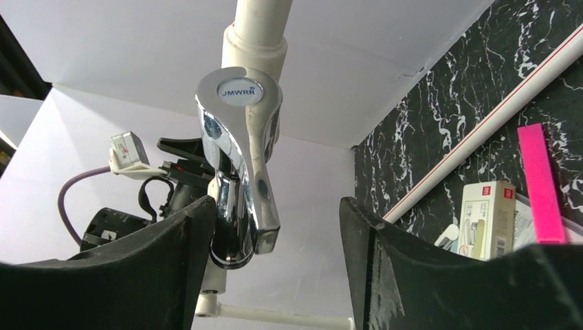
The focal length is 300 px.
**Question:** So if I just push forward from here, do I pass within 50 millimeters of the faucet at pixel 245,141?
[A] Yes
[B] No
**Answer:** [A] Yes

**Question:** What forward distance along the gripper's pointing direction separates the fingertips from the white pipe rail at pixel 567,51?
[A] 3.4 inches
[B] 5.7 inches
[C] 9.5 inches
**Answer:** [C] 9.5 inches

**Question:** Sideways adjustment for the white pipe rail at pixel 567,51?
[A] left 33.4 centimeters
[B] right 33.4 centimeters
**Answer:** [B] right 33.4 centimeters

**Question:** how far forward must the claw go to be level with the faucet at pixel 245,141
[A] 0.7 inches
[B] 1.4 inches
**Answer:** [A] 0.7 inches

